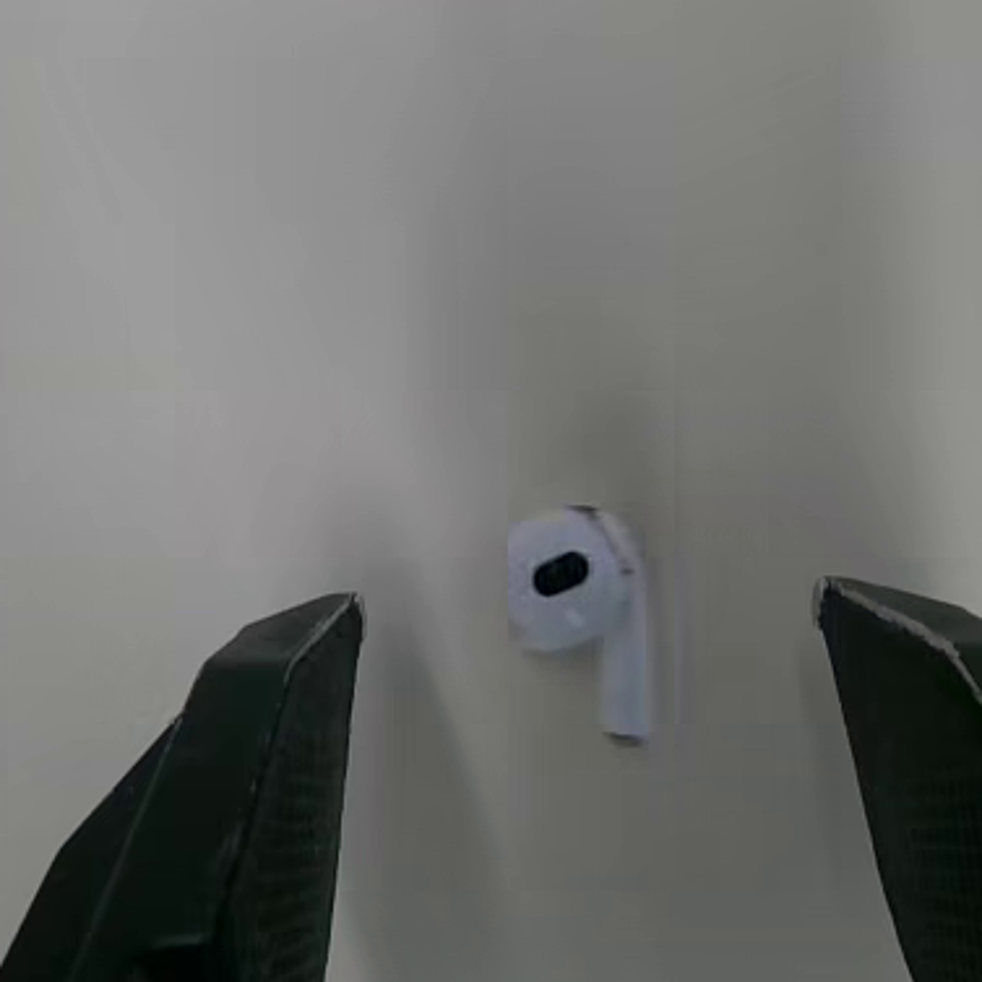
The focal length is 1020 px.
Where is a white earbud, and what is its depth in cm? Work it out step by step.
Pixel: (574, 561)
Opposite edges: (517, 626), (650, 620)
Size in the image = sqrt((650 - 517)**2 + (626 - 620)**2) = 133 px
Real size ~ 1.5 cm
Depth = focal length * real size / size in the image = 1020 * 1.5 / 133 = 11.5 cm
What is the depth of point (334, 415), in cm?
11.6
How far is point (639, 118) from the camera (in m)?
0.104
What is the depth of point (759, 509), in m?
0.113
